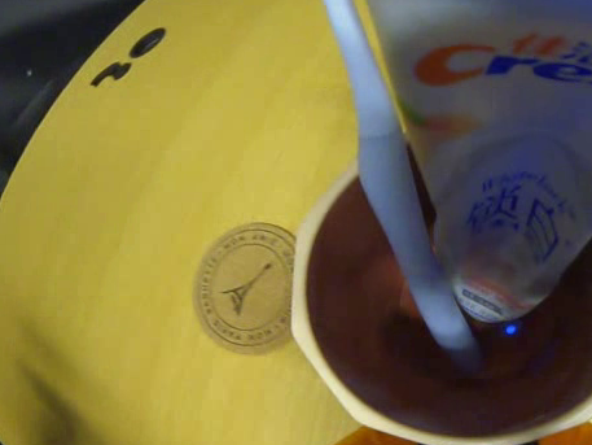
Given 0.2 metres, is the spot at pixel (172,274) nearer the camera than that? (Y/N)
N.
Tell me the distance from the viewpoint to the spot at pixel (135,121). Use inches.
The camera is 15.6 inches from the spot at pixel (135,121).
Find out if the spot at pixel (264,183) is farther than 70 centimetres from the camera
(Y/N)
N.
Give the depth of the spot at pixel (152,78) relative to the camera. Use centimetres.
I'd say 41.9 centimetres.
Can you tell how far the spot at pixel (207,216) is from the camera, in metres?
Estimated at 0.304 metres.
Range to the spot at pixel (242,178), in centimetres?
The camera is 30.4 centimetres from the spot at pixel (242,178).
